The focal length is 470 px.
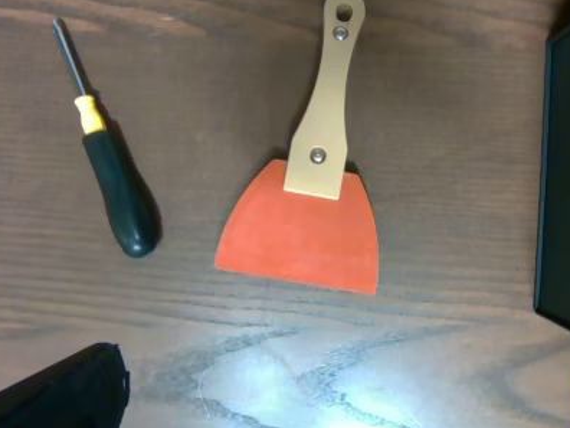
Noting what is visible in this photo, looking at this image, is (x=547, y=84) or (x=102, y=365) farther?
(x=547, y=84)

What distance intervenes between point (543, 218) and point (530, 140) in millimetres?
51

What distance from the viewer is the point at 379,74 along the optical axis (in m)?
0.290

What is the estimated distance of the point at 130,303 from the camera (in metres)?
0.302

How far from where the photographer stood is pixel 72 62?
29.9 centimetres

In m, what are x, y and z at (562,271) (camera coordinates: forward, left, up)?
(0.253, -0.162, -0.034)

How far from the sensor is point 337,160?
0.277 meters

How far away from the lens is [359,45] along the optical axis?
291mm

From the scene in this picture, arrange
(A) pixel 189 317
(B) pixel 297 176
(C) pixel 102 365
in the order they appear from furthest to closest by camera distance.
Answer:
(A) pixel 189 317 > (B) pixel 297 176 > (C) pixel 102 365

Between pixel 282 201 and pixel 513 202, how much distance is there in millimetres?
148

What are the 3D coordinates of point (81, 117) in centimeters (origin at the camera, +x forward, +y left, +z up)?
(30.2, 12.1, 5.8)

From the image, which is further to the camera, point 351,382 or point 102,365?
point 351,382

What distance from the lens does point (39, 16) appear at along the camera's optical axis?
30.4 cm

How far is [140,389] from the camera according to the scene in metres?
0.302

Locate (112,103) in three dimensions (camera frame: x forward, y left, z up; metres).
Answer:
(0.301, 0.103, 0.068)

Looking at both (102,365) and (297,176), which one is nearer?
(102,365)

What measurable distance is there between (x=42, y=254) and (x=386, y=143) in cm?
22.0

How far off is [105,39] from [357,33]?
15.3 cm

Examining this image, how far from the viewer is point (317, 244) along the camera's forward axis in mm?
280

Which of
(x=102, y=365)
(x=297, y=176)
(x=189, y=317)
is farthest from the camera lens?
(x=189, y=317)

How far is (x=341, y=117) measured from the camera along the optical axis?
0.277 m

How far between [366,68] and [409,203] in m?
0.090

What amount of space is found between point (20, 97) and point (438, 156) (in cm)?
25.7
